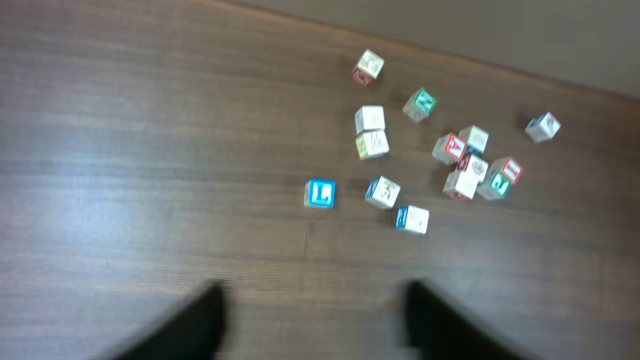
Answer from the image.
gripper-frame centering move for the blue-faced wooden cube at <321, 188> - 1 millimeter right, 107 millimeters down.
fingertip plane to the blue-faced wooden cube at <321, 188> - 275 millimeters.
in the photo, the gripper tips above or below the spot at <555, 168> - Below.
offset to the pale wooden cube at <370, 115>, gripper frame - It's 64 millimeters right, 37 millimeters down and 346 millimeters forward in the gripper's frame.
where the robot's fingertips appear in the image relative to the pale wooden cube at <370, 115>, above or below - Below.
